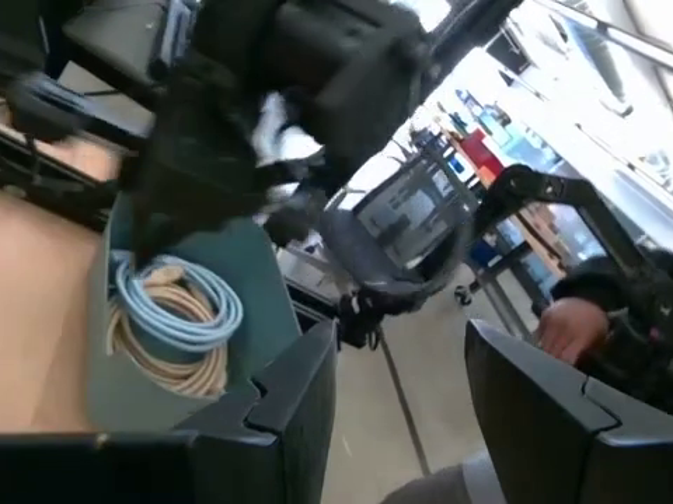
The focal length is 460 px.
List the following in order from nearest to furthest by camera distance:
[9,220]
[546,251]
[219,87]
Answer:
1. [219,87]
2. [9,220]
3. [546,251]

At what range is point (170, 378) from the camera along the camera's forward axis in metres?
0.47

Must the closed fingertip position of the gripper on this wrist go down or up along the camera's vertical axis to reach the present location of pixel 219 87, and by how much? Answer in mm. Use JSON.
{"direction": "up", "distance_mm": 108}

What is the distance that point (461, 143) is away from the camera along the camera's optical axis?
4.55m

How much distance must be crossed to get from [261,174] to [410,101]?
0.09m

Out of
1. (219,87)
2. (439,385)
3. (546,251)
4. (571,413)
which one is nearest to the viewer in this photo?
(571,413)

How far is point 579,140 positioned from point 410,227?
322.3 cm

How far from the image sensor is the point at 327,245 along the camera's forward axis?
2.36m

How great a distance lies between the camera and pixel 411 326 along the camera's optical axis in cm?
333.2

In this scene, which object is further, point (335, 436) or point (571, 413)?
point (335, 436)

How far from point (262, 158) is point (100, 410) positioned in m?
0.28

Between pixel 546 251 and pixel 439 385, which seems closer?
pixel 439 385

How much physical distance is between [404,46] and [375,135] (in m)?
0.04

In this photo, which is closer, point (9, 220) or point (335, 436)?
point (9, 220)

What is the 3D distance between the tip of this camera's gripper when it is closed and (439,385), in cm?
307.3

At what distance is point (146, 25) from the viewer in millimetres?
927

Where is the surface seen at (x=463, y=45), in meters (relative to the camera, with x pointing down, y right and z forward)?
(-0.229, 0.141, 0.497)

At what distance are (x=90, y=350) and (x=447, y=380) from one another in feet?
9.85

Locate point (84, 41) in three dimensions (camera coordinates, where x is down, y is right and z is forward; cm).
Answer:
(-32.9, -39.2, 72.3)

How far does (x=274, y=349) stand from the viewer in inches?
19.81

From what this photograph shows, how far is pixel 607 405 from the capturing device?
6.3 cm

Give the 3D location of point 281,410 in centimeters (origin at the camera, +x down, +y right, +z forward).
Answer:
(2.3, -0.8, 6.5)

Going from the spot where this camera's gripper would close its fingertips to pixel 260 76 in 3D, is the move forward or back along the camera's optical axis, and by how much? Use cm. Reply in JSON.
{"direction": "forward", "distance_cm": 13.8}

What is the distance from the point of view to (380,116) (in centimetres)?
23.0

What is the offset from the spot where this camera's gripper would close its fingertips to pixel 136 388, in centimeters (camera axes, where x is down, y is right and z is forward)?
(8.7, -17.2, 25.2)

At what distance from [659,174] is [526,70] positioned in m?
1.81

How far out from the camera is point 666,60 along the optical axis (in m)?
2.77
